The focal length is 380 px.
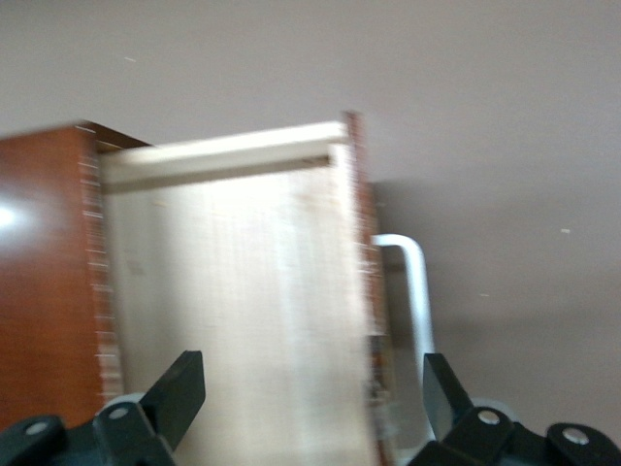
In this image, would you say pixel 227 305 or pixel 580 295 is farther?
pixel 580 295

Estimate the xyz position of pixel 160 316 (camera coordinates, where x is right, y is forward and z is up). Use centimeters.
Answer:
(-12.7, 31.0, -6.5)

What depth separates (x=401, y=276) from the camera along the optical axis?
40.6 cm

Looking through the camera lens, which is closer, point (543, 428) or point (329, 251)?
point (329, 251)

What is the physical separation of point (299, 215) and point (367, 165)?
0.461 feet

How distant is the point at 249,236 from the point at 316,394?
0.465ft

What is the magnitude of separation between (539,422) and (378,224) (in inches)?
10.29

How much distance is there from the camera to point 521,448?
0.10 meters

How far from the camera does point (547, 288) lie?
1.249ft

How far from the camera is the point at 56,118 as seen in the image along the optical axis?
0.48m

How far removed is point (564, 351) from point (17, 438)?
1.440 ft

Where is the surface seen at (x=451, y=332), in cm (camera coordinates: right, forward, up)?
(14.7, 39.8, -10.1)

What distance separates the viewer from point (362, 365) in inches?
11.89

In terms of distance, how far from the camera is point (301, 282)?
1.017 ft

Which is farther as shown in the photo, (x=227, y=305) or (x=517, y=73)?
(x=517, y=73)

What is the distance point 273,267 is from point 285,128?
0.19 meters

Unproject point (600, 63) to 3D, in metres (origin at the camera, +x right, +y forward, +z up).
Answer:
(0.287, 0.374, 0.174)

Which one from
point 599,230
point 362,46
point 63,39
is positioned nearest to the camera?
point 599,230

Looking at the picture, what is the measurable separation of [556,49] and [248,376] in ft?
1.44

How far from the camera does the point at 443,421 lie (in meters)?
0.12

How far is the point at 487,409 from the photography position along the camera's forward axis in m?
0.10

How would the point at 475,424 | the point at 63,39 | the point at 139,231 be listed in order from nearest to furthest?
the point at 475,424 < the point at 139,231 < the point at 63,39

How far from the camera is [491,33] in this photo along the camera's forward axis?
15.48 inches
